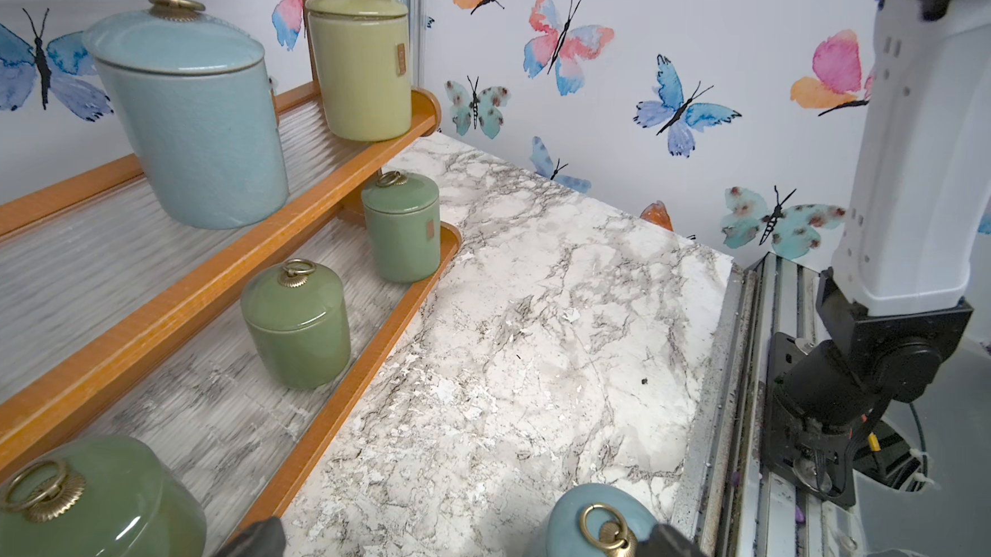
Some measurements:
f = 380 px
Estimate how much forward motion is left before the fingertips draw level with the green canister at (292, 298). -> 19.3 cm
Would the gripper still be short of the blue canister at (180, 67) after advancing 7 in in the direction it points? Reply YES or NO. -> NO
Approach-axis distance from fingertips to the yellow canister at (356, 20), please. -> 27.4 cm
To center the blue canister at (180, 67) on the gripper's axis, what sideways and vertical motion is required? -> Left 13.0 cm, up 10.8 cm
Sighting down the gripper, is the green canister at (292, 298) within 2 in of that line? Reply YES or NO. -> NO
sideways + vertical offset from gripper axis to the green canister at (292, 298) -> Left 12.1 cm, down 2.3 cm
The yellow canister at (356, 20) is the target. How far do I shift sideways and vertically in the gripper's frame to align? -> Left 7.3 cm, up 14.8 cm
